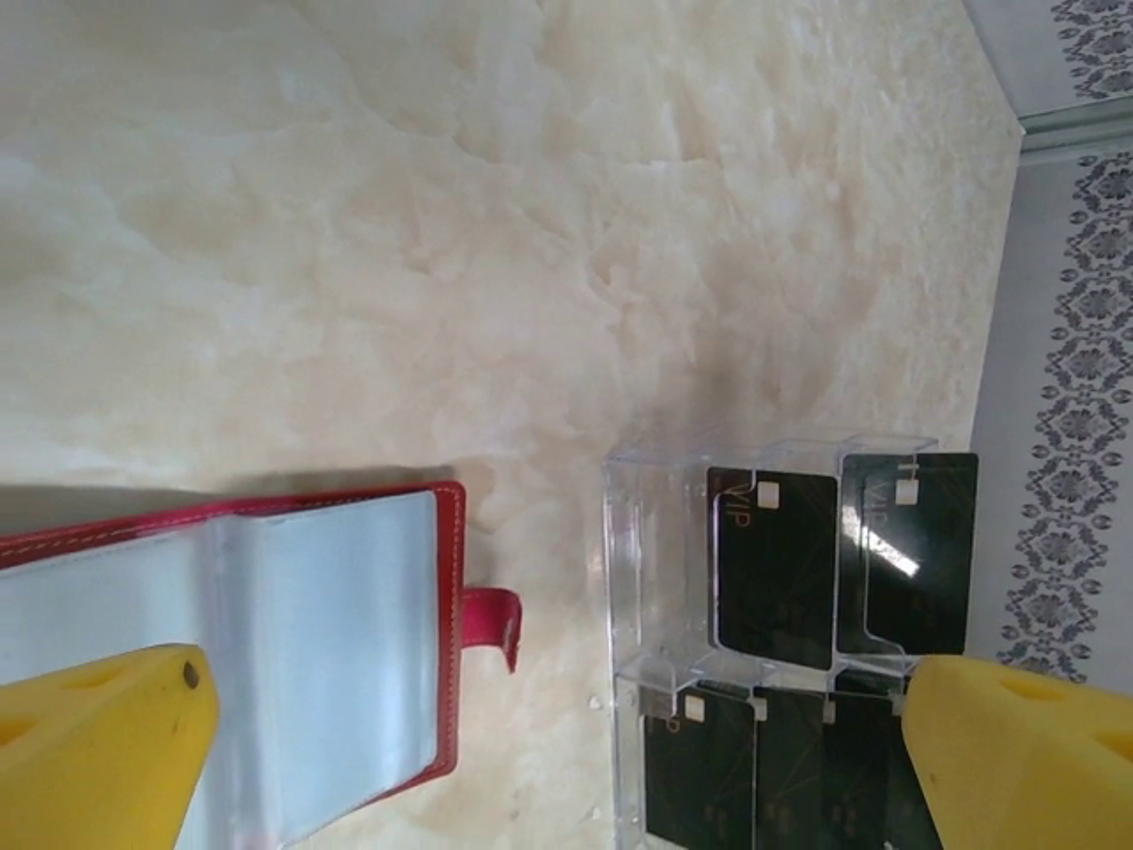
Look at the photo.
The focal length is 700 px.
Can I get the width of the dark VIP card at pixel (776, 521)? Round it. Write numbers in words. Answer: Five centimetres.
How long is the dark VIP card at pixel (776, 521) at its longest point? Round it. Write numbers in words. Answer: Eight centimetres.
